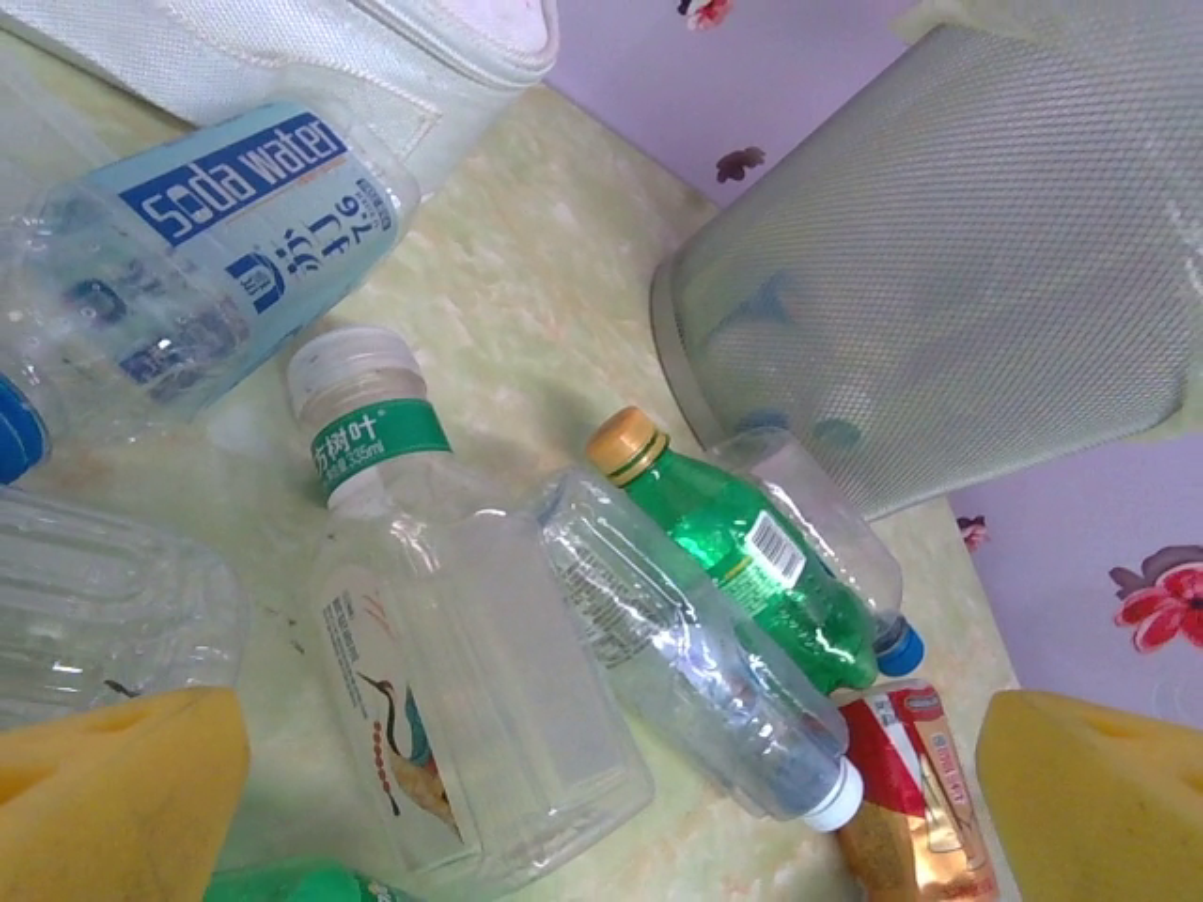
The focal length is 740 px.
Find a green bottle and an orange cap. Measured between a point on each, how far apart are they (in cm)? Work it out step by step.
Green bottle: at (717, 515), depth ≈ 29.7 cm
Orange cap: at (628, 442), depth ≈ 29.5 cm
Gap across the image ≈ 4.6 cm
Depth gap = 29.7 − 29.5 = 0.2 cm
Total distance = √(gap across the image² + depth gap²) = √(4.6² + 0.2²) = 4.6 cm
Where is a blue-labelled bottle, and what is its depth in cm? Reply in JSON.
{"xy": [164, 271], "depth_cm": 16.9}
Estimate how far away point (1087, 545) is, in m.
0.649
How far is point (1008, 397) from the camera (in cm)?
33.0
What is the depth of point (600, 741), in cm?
19.2
